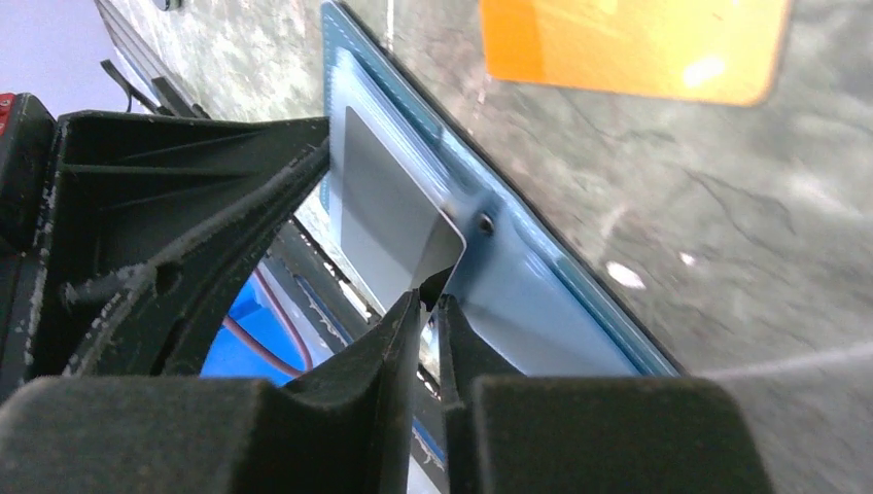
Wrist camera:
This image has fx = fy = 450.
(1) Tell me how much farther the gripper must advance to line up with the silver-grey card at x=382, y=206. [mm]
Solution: 24 mm
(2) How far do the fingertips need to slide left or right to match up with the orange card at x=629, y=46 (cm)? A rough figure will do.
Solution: right 4 cm
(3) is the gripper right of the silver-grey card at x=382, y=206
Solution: yep
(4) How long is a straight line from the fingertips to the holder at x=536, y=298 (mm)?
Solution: 45 mm
